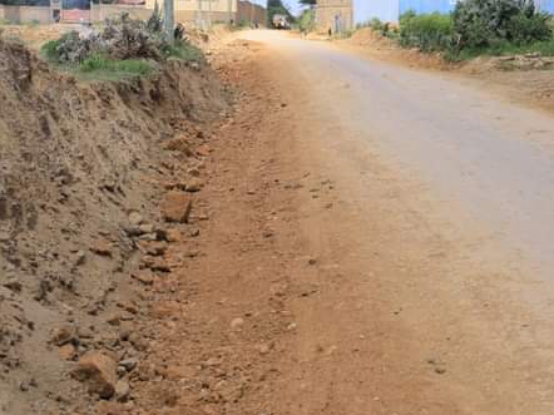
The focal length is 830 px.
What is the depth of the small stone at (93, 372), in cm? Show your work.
Edges: (100, 352), (100, 397)
Real size ≈ 22.4 cm
Size in the image = 397 − 352 = 45 px
Depth = focal length × real size / size in the image = 830 × 22.4 / 45 = 413.2 cm
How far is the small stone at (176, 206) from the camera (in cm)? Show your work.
Edges: (177, 190), (177, 223)
Real size ≈ 30.6 cm
Size in the image = 223 − 190 = 33 px
Depth = focal length × real size / size in the image = 830 × 30.6 / 33 = 769.6 cm
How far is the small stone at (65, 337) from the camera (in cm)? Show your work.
Edges: (52, 338), (78, 338)
Real size ≈ 14.2 cm
Size in the image = 78 − 52 = 26 px
Depth = focal length × real size / size in the image = 830 × 14.2 / 26 = 453.3 cm
